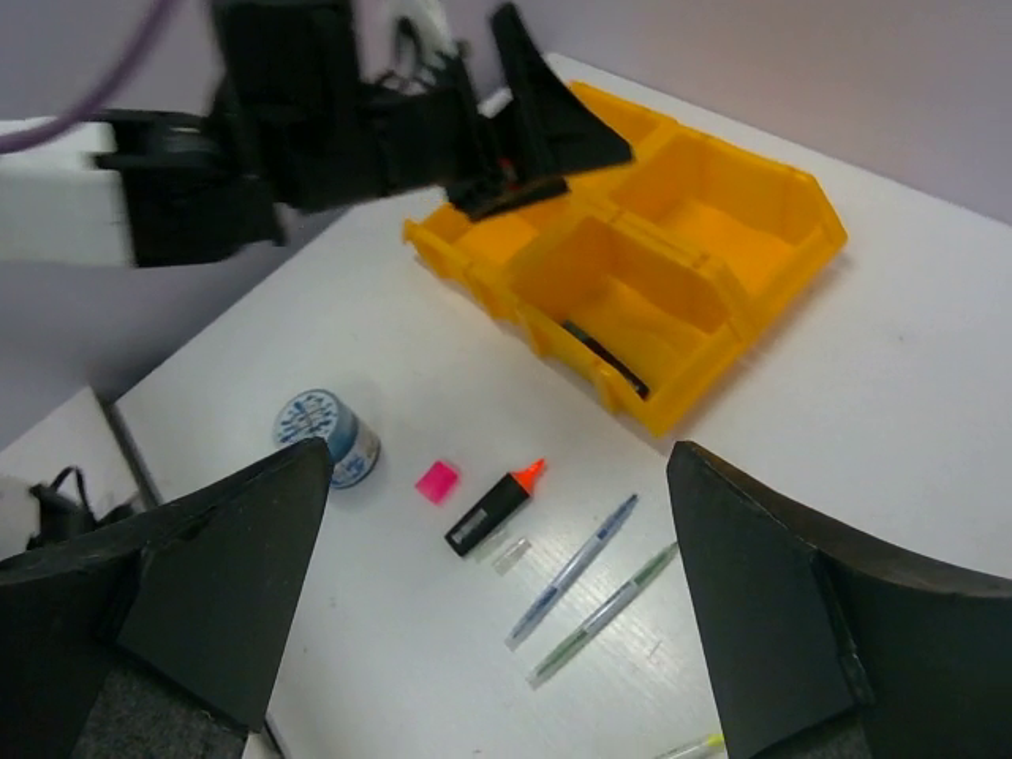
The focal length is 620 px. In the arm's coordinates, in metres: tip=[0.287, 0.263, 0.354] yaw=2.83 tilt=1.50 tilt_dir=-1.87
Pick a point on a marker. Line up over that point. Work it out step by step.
Marker: at (514, 489)
Where the gripper would land: (644, 686)
Gap right in the picture: about -0.084 m
Gap up in the picture: about 0.143 m
Picture right, in the arm's axes = (cos(yaw), sin(yaw)) = (cos(2.83), sin(2.83)) = (-0.952, 0.307)
Picture up, in the arm's axes = (-sin(yaw), cos(yaw)) = (-0.307, -0.952)
Move = gap right * picture right + gap up * picture up = -0.084 * (-0.952, 0.307) + 0.143 * (-0.307, -0.952) = (0.036, -0.162) m
New position = tip + move = (0.287, 0.263) + (0.036, -0.162) = (0.323, 0.101) m
Distance to move = sqrt(0.036^2 + (-0.162)^2) = 0.166 m
Lined up to begin with (within 0.02 m)? 0.166 >= 0.02, so no
